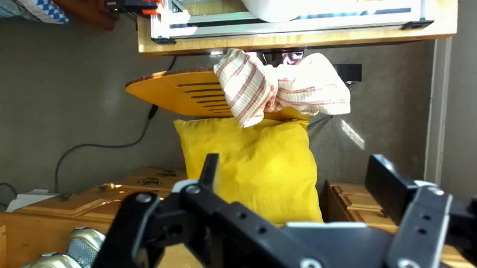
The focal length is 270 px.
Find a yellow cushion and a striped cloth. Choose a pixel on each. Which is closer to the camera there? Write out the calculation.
Yellow cushion: pixel (267, 175), depth: about 76.4 cm
Striped cloth: pixel (303, 86), depth: about 51.2 cm
Depths: 51.2 < 76.4
Closer to the camera: striped cloth
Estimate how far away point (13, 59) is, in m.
1.484
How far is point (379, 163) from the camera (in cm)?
14.5
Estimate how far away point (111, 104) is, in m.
1.399
